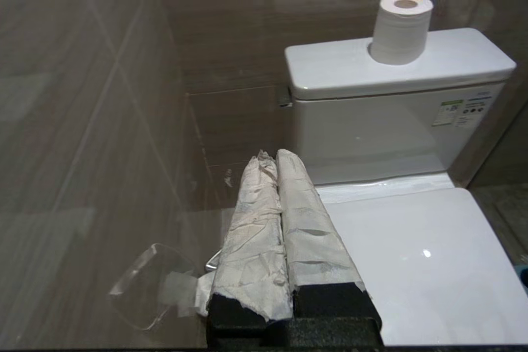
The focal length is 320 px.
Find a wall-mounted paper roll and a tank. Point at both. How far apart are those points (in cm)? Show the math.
Wall-mounted paper roll: pixel (402, 22), depth ~ 55.1 cm
Tank: pixel (387, 118), depth ~ 64.8 cm
Offset in the image plane ~ 15.0 cm
Depth offset = 64.8 - 55.1 = 9.7 cm
Total distance = sqrt(offset in the image plane**2 + depth offset**2) = sqrt(15.0**2 + 9.7**2) = 17.9 cm
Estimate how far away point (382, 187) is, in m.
0.805
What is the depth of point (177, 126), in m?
0.743
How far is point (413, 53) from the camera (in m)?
0.605
